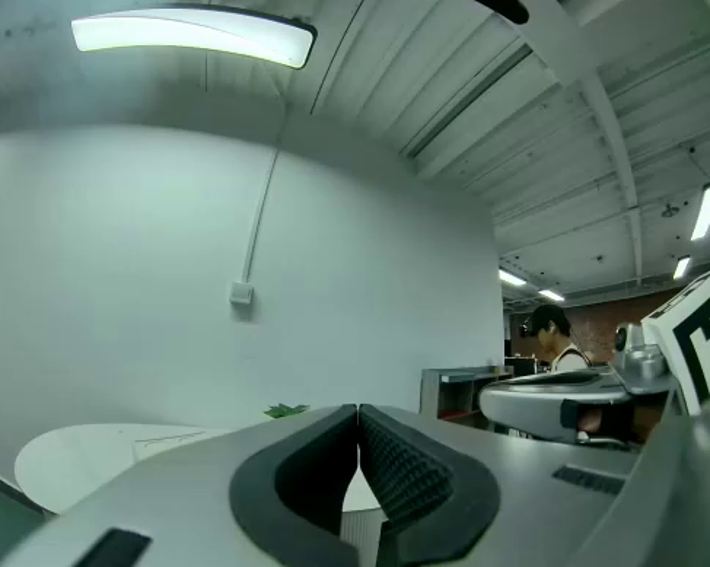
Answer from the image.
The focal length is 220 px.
Q1. How far off is the spot at [408, 354] from whoever took this picture in metres? Digits only.
A1. 1.20

Q2. Would you say the spot at [178, 126] is behind the spot at [388, 105], depth-wise, from the camera's view?
A2. No.

Q3. What distance is the spot at [408, 306] from the camera at in metres? Digits only.
A3. 1.27

Q4. Tell me the distance from the viewpoint to the spot at [538, 236]. Answer in metres. Digits only.
A4. 2.33

Q5. Camera distance of the spot at [372, 421] in metres? Digits only.
A5. 0.09

Q6. Give the depth of the spot at [480, 149] relative to the camera. Answer in metres. Digits only.
A6. 1.43

Q7. What distance separates the spot at [480, 149] from the spot at [372, 421] in metres? Digits only.
A7. 1.98

Q8. Can you estimate how far the spot at [388, 105] is from the spot at [408, 306] in metres? Digits only.
A8. 1.30

